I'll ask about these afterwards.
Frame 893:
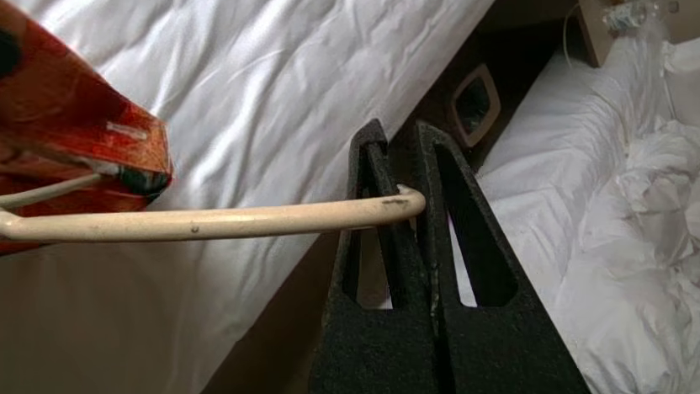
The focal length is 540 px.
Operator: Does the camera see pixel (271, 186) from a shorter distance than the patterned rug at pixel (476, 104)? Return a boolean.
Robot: True
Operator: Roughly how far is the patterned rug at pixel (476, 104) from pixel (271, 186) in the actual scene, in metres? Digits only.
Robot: 0.98
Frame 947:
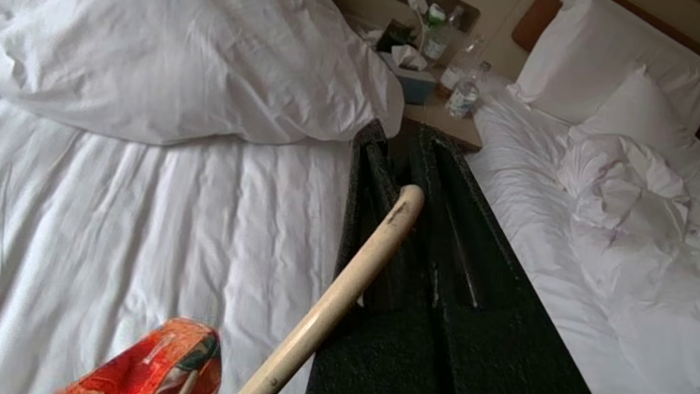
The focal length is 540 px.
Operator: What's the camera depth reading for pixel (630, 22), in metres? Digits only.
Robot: 1.71
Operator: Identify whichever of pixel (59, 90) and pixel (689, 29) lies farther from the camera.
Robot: pixel (689, 29)
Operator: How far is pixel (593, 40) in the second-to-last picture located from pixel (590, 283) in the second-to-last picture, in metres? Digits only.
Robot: 0.73
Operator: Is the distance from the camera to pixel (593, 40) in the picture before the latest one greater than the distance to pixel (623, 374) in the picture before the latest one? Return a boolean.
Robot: True
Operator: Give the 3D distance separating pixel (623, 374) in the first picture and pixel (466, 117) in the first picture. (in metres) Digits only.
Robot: 0.73
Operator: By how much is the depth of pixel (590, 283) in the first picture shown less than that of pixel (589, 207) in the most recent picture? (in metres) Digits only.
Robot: 0.19
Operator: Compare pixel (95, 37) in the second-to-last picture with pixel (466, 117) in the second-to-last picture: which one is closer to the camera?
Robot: pixel (95, 37) in the second-to-last picture
